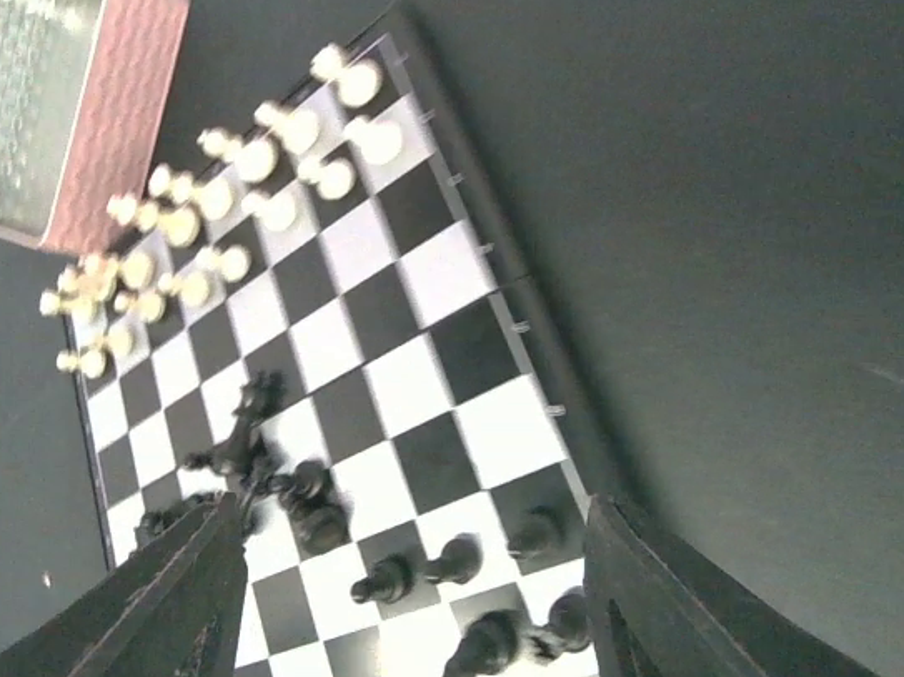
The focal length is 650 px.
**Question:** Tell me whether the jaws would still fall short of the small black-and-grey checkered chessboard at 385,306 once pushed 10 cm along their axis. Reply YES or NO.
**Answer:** YES

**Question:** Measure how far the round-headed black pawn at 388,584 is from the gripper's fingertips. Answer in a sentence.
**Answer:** Measured at the fingertips, my distance to the round-headed black pawn at 388,584 is 161 mm.

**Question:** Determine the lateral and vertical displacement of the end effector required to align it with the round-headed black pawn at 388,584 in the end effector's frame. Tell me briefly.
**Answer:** Move 7 mm left and 126 mm down.

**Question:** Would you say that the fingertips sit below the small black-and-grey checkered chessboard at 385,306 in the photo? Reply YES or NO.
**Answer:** YES.

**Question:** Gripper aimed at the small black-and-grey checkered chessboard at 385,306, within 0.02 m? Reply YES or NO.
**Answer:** NO

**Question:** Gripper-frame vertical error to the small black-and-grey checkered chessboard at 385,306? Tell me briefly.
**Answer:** It's 44 mm down in the gripper's frame.

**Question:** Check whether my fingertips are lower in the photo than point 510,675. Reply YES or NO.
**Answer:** NO.

